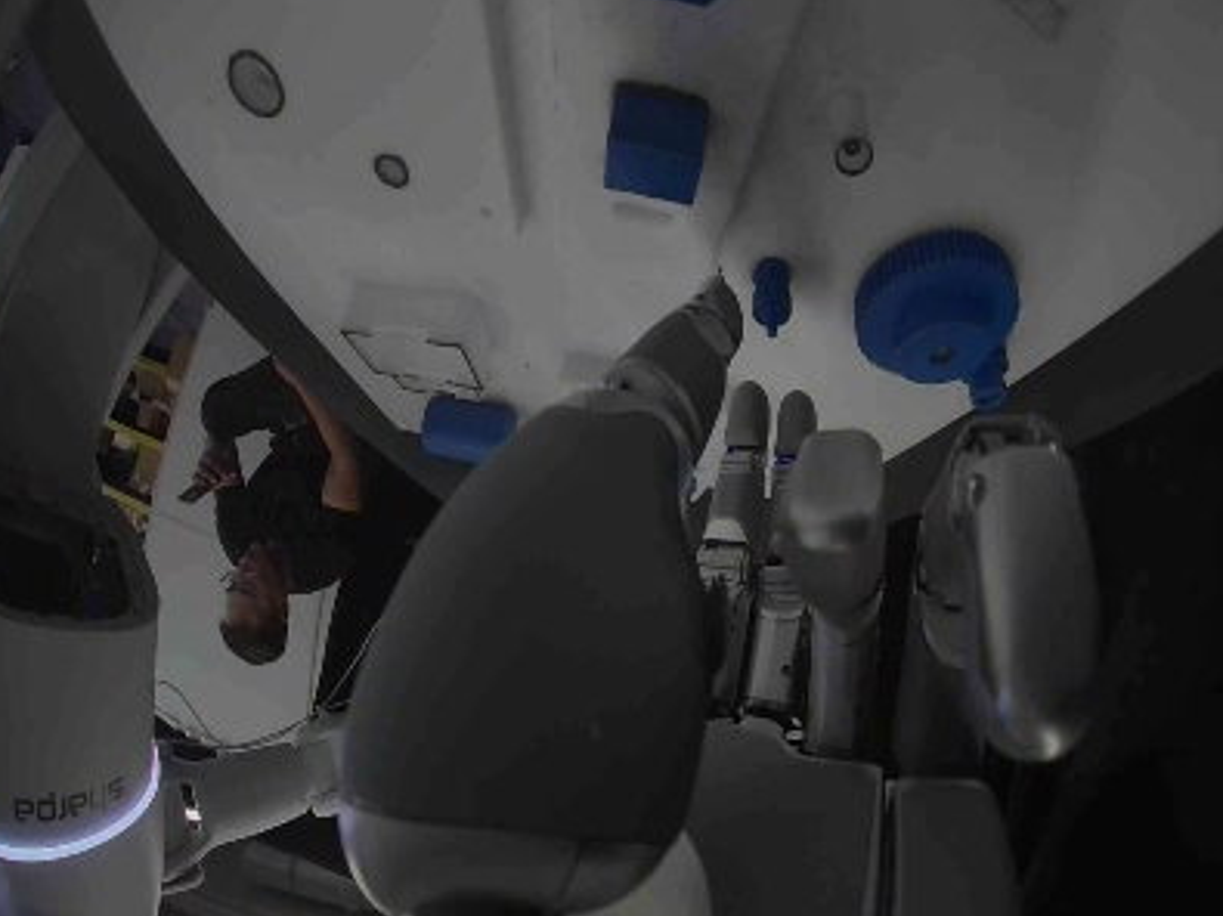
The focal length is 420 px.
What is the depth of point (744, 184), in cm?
11.3
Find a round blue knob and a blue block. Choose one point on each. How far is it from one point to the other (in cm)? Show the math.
Round blue knob: at (933, 307), depth: about 11.6 cm
Blue block: at (654, 137), depth: about 8.1 cm
Difference across the image: about 9.3 cm
Depth difference = 11.6 - 8.1 = 3.5 cm
Straight-line distance = sqrt(difference across the image^2 + depth difference^2) = sqrt(9.3^2 + 3.5^2) = 9.9 cm
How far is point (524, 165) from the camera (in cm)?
11.3
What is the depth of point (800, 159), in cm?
10.3
